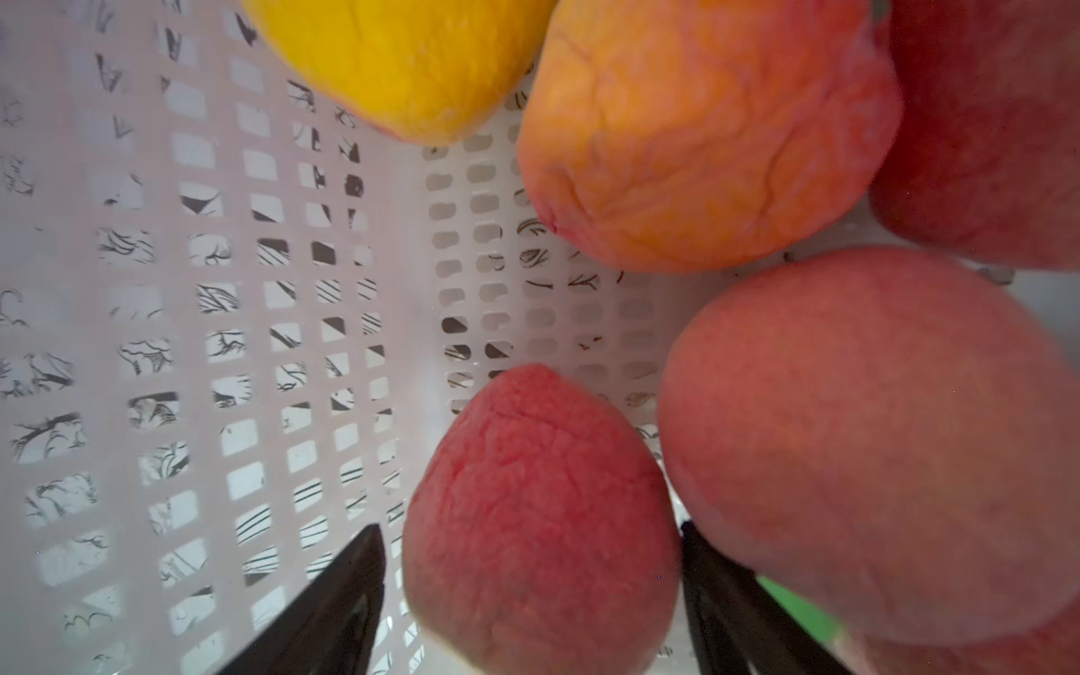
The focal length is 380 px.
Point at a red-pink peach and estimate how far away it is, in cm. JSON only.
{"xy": [538, 513], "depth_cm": 7.5}
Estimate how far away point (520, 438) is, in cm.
8.2
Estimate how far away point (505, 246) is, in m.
0.133
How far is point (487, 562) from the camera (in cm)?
7.4
